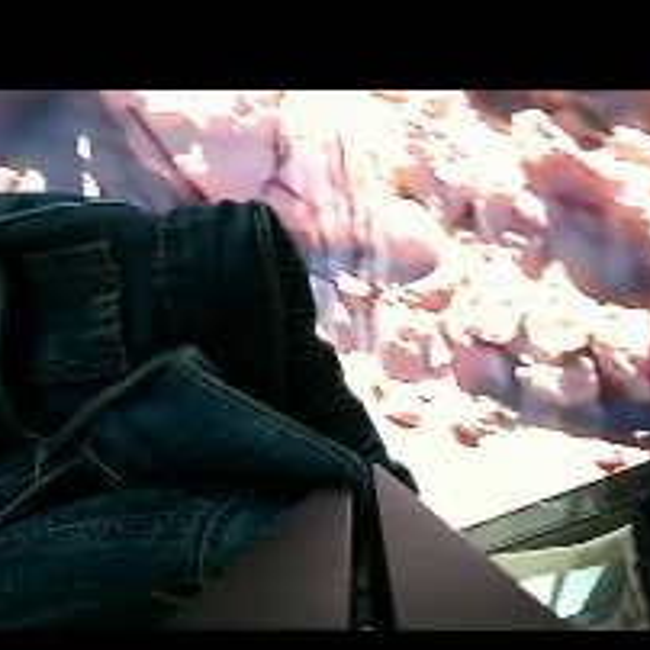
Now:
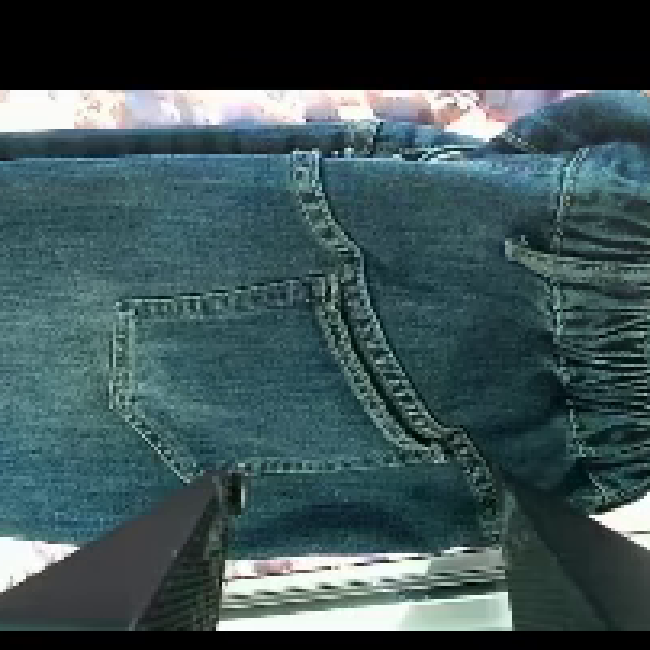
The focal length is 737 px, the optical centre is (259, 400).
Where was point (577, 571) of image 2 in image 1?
on the gripper
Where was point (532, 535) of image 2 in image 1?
on the gripper
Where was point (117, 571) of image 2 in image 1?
on the gripper
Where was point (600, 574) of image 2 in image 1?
on the gripper
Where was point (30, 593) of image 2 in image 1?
on the gripper
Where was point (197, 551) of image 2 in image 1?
on the gripper
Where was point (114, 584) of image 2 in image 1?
on the gripper
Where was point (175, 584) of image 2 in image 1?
on the gripper
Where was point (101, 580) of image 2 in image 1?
on the gripper
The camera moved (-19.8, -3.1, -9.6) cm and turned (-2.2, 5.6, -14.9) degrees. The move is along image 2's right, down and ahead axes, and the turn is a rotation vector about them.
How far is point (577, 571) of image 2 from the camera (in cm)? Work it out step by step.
In image 1: it moves with the camera, so can't triangulate
Estimated depth: about 11.7 cm
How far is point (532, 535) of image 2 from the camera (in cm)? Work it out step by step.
In image 1: it moves with the camera, so can't triangulate
Estimated depth: about 13.4 cm
